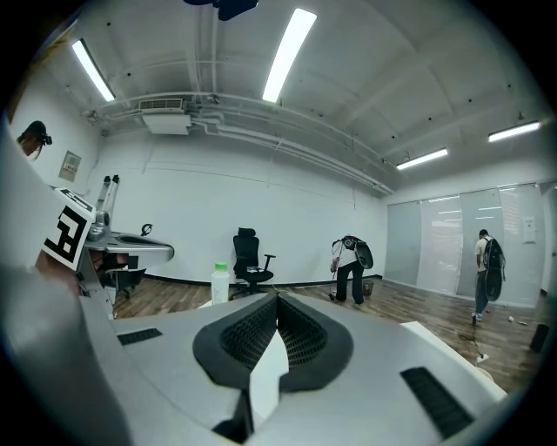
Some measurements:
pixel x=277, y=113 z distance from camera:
2.10 m
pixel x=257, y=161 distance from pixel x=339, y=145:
2.21 m
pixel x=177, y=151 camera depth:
1.98 m
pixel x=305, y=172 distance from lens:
2.83 m
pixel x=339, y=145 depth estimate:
2.92 m
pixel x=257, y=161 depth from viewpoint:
2.48 m
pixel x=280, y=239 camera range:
2.59 m
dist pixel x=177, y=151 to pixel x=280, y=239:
2.73 m
